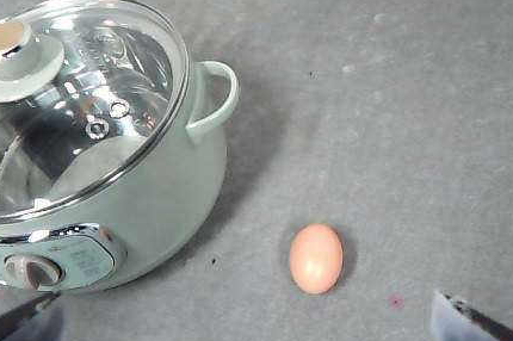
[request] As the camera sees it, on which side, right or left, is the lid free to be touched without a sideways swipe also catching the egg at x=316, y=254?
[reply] left
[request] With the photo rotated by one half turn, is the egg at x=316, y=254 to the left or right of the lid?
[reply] left
